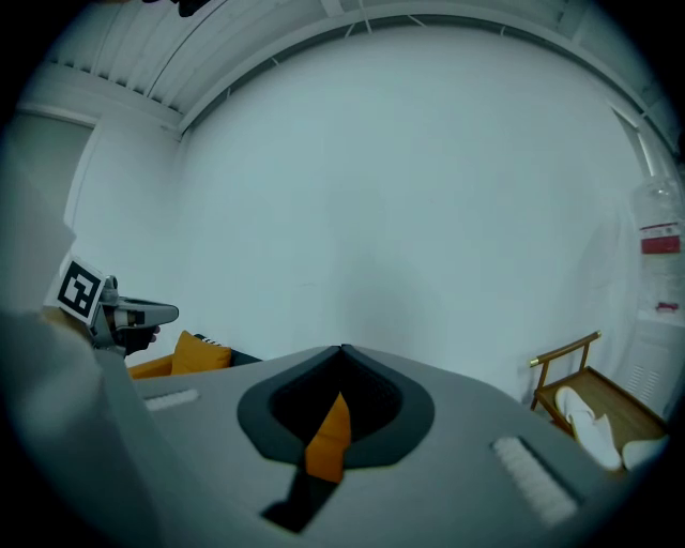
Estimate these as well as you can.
Q1. Checking: how far is point (324, 125) from my camera right now?
[A] 10.9 inches
[B] 22.0 inches
[C] 2.7 inches
[D] 5.4 inches
A1. B

Q2. Any idea how far point (318, 173) is from point (293, 179)?
[A] 4.6 inches
[B] 1.1 inches
[C] 9.4 inches
[D] 2.2 inches
A2. A

Q3. What's the distance from my viewpoint to point (467, 153)?
[A] 32.0 inches
[B] 22.3 inches
[C] 15.5 inches
[D] 10.8 inches
A3. C

Q4. How far away from the viewer does point (293, 179) sit?
[A] 23.9 inches
[B] 15.6 inches
A4. A

Q5. What's the distance from my viewpoint to point (378, 232)?
[A] 12.5 inches
[B] 50.2 inches
[C] 19.9 inches
[D] 31.6 inches
A5. C

Q6. How far off is point (318, 173) from whoever took this picture?
[A] 47.6 inches
[B] 10.6 inches
[C] 22.5 inches
[D] 100.8 inches
A6. C

